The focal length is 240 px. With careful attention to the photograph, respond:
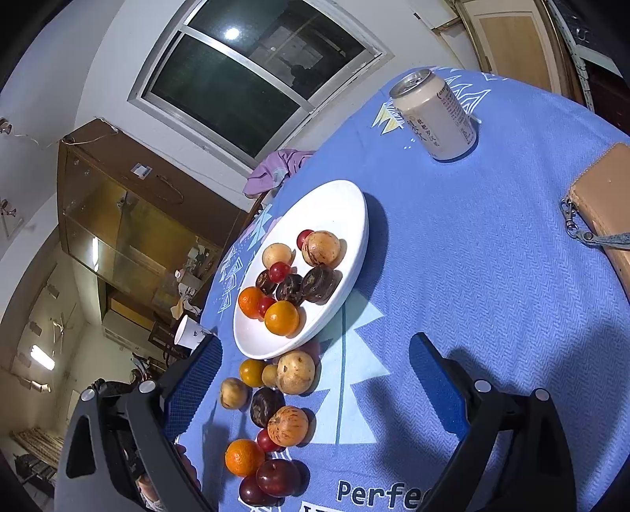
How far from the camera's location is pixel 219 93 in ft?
3.759

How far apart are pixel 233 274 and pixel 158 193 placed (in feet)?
3.155

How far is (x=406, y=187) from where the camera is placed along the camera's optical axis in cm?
25.2

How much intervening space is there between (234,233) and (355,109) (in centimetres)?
103.0

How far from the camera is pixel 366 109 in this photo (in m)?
0.465

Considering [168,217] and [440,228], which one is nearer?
[440,228]

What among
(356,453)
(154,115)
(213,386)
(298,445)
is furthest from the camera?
(154,115)

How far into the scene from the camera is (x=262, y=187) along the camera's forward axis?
47.39 inches

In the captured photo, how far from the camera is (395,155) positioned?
30.1 cm

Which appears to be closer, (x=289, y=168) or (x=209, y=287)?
(x=289, y=168)

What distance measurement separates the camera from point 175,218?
116.3cm

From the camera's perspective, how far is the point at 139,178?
106.0 centimetres

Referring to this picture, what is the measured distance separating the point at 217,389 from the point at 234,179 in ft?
4.577

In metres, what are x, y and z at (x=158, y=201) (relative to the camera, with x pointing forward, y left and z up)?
(1.117, 0.886, 0.377)

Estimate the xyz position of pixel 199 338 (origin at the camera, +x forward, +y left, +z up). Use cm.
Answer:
(46.7, 25.5, -15.2)

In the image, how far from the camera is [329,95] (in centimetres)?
114.7

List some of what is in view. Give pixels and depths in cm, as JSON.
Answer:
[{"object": "white plate", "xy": [335, 213], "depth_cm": 32.9}, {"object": "blue cloth", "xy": [492, 284], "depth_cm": 13.1}]

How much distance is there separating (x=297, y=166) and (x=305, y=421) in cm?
103.1
